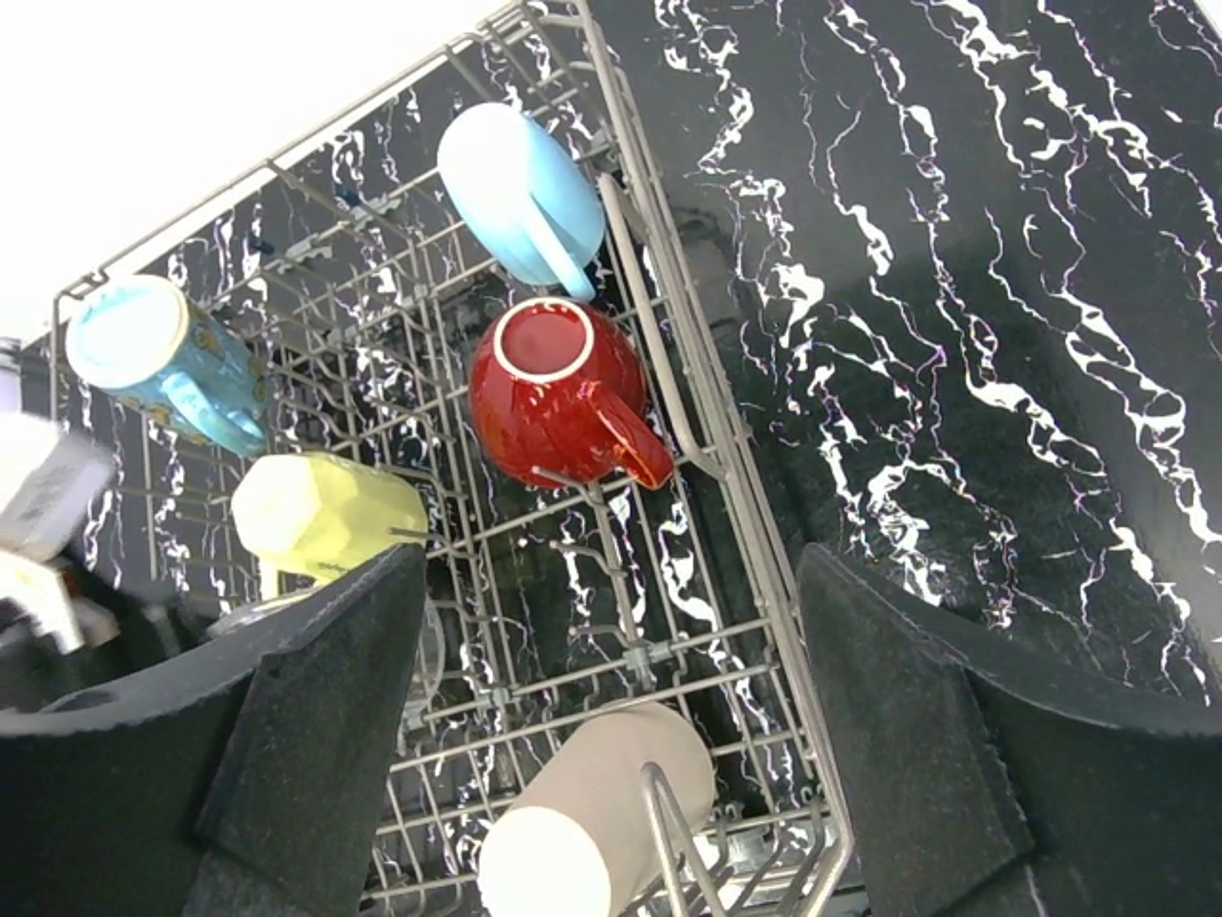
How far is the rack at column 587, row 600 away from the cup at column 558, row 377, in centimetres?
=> About 17.7 cm.
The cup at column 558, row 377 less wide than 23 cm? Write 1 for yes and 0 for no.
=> 1
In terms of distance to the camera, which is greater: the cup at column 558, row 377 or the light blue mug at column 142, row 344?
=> The light blue mug lies farther out.
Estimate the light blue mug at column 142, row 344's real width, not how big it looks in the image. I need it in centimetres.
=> About 8.0 cm across.
